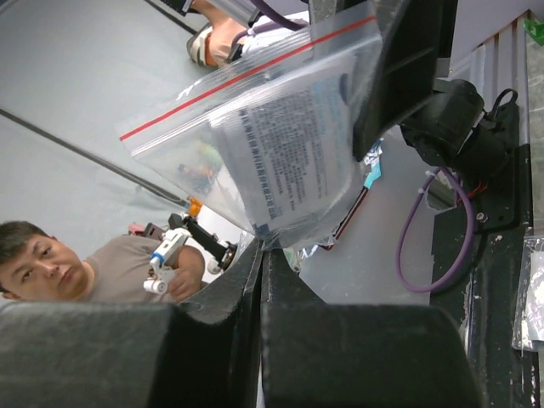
In camera coordinates, the point at column 465, row 12 has a depth of 22.3 inches.
Of the two, the point at column 134, row 96 and the point at column 297, row 218, the farther is the point at column 134, row 96.
Between the point at column 40, row 138 and the point at column 520, row 66, the greater distance from the camera belongs to the point at column 40, row 138.
Seen from the camera, the point at column 467, row 344 lies at a depth of 13.9 inches.
From the lens, the point at column 226, row 180 is about 4.7 inches away.
